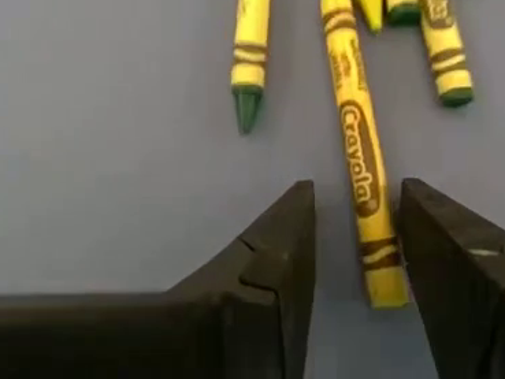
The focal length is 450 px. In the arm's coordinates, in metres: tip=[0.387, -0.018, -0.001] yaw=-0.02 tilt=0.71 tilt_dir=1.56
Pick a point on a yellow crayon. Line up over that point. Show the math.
Yellow crayon: pixel (359, 133)
Going straight down, the gripper lands at: (355, 208)
Error right in the image: about 0.002 m
Error up in the image: about 0.017 m
Image right, in the arm's axes = (cos(yaw), sin(yaw)) = (cos(-0.02), sin(-0.02)) = (1.000, -0.020)
Image up, in the arm's axes = (-sin(yaw), cos(yaw)) = (0.020, 1.000)
Move = error right * image right + error up * image up = 0.002 * (1.000, -0.020) + 0.017 * (0.020, 1.000) = (0.002, 0.017) m
New position = tip + move = (0.387, -0.018) + (0.002, 0.017) = (0.389, -0.001) m
Length of the move = sqrt(0.002^2 + 0.017^2) = 0.017 m
Already lined up (within 0.02 m)? 0.017 < 0.02, so yes
